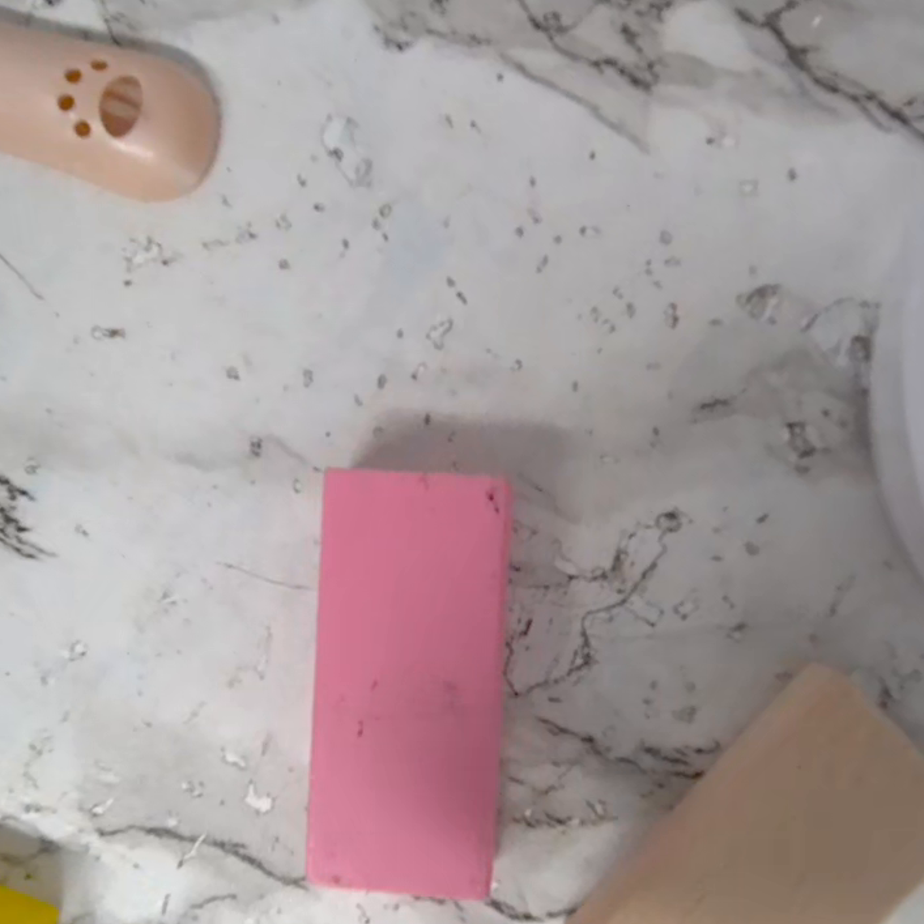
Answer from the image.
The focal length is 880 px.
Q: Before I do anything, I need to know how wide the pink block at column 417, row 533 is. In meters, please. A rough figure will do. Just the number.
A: 0.03
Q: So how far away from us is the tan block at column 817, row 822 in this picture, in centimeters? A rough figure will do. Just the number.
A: 13
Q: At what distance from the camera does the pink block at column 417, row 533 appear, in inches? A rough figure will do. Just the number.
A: 5
